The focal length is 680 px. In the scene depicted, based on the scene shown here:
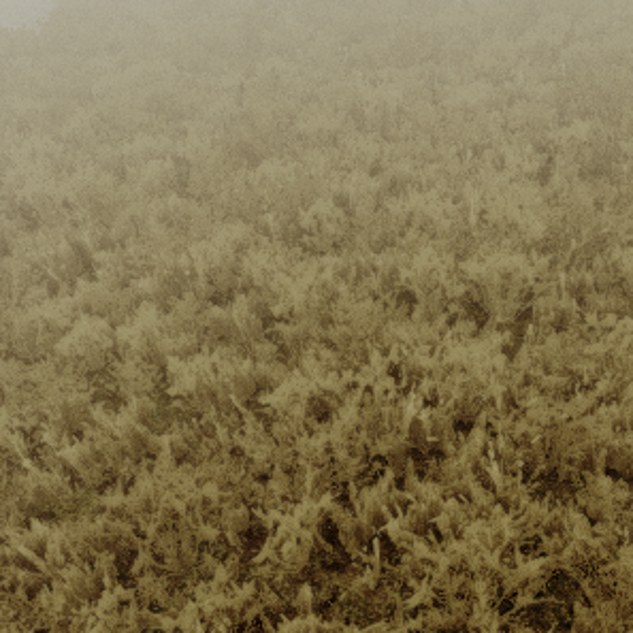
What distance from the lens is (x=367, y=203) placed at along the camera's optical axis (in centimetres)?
601

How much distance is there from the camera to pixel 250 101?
28.2 ft

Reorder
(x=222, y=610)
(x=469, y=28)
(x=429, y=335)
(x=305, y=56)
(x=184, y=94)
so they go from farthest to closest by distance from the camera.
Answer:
(x=469, y=28), (x=305, y=56), (x=184, y=94), (x=429, y=335), (x=222, y=610)

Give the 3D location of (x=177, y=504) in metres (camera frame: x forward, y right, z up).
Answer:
(3.59, -0.69, -0.96)

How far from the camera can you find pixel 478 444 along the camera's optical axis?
401 cm

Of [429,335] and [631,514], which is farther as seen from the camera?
[429,335]

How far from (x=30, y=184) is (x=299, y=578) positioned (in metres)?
5.18

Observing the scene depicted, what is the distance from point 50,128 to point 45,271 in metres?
3.45

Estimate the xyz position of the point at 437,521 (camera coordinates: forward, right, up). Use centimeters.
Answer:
(370, 68, -112)

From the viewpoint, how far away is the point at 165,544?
3.74 metres

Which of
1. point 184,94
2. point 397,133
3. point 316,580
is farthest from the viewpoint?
point 184,94

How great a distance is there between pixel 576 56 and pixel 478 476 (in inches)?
287

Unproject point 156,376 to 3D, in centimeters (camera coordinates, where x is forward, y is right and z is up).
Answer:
(512, -114, -44)

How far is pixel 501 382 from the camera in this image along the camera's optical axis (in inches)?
172

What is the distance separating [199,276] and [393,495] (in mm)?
2745

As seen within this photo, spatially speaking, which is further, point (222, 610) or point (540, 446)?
point (540, 446)

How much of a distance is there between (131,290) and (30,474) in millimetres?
2036

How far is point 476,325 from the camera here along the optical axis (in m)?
5.41

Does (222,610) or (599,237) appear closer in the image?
(222,610)

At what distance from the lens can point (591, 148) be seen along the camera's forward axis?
7.28 m

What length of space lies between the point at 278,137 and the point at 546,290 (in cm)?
400

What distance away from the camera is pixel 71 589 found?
3653 millimetres

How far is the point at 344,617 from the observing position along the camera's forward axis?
3.48 metres
